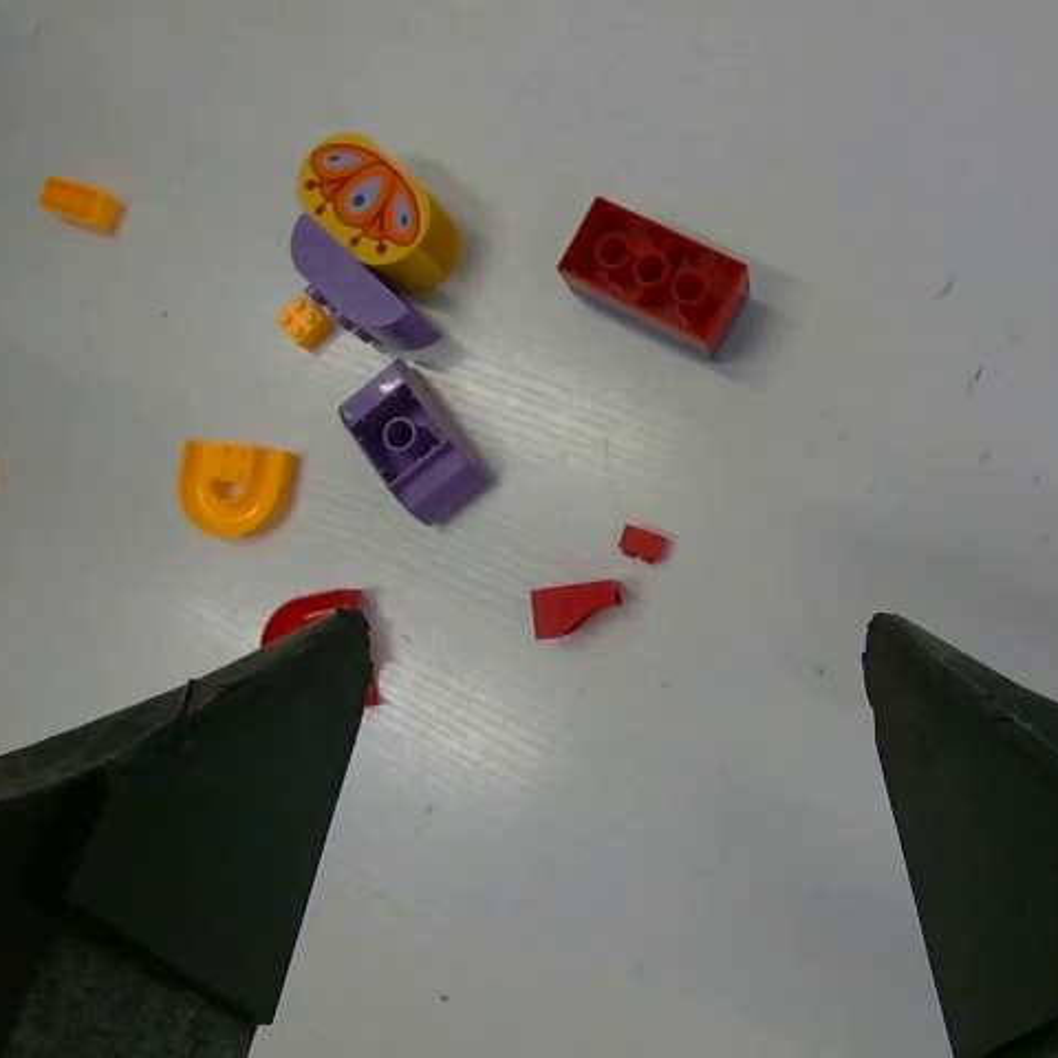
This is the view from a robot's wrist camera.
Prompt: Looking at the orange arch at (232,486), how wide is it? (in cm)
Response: 5.0 cm

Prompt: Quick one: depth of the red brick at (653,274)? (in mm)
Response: 326 mm or so.

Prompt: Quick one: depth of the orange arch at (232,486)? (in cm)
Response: That's 36.2 cm.

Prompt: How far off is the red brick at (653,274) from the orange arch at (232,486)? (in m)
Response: My estimate is 0.196 m.

